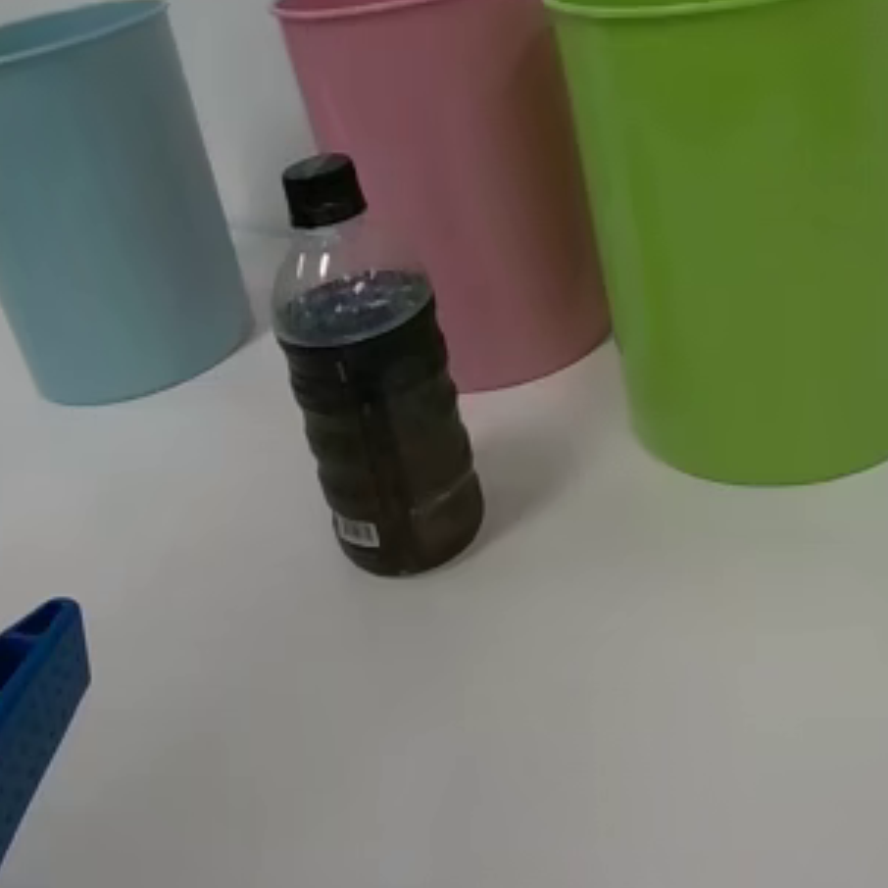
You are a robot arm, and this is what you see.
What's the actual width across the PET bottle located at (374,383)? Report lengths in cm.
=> 6.6
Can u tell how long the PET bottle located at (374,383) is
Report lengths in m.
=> 0.184
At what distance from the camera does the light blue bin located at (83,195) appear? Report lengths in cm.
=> 66.9
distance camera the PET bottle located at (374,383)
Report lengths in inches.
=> 18.4
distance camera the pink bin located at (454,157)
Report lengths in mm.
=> 590
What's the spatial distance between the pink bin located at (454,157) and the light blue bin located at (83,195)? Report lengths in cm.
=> 23.2
